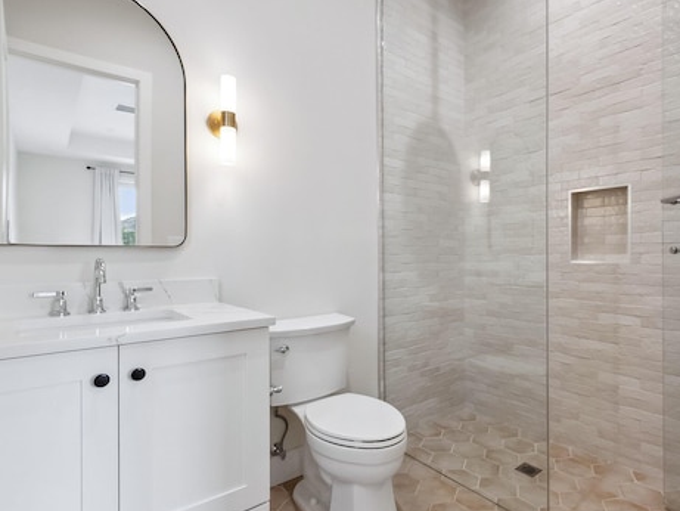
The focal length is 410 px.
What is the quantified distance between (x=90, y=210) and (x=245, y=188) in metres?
0.58

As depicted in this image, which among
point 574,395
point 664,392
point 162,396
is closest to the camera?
point 162,396

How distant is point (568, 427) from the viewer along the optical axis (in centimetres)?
211

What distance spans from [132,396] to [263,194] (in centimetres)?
104

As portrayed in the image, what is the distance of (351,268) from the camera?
2.21m

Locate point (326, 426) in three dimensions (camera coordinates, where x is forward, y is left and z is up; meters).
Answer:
(1.52, 0.04, -0.63)

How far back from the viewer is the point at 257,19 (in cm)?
194

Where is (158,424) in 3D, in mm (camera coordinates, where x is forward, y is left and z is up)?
(1194, 499, -471)

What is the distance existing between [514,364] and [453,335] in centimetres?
41

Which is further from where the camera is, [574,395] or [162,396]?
[574,395]

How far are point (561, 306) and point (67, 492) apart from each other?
2212mm

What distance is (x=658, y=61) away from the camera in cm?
181

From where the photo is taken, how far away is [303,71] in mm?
2055

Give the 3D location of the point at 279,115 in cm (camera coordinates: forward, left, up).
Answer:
(198, 27, 65)

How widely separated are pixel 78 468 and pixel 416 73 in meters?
2.19

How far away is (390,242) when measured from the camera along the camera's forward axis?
7.44 feet

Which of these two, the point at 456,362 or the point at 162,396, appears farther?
the point at 456,362

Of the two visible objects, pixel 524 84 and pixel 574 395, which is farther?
pixel 574 395

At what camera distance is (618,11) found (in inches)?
76.8

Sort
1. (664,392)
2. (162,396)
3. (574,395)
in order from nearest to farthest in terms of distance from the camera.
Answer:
(162,396), (664,392), (574,395)

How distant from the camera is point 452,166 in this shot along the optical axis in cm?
204

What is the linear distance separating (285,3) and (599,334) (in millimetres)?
2256

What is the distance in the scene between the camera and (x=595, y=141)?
204cm
